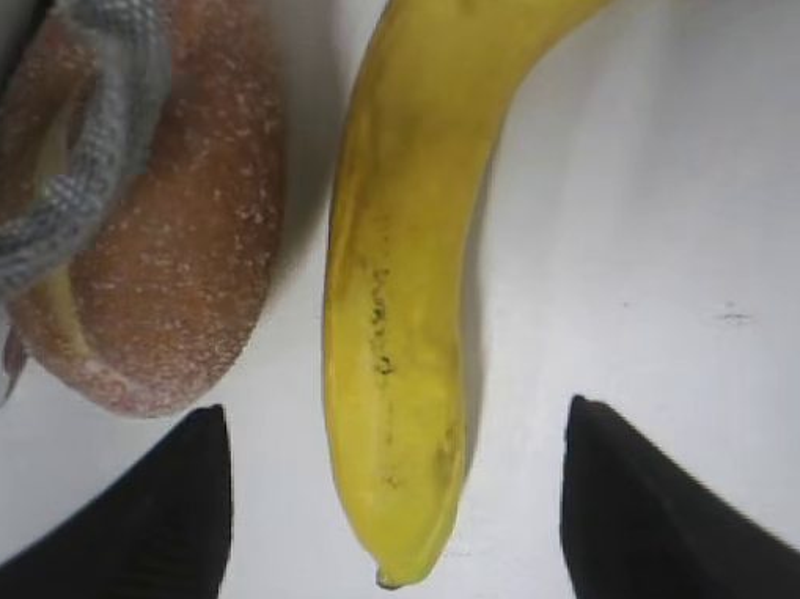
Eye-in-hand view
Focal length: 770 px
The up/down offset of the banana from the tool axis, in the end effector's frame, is 0.060 metres up.
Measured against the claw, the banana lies right.
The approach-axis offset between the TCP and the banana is 0.075 metres.
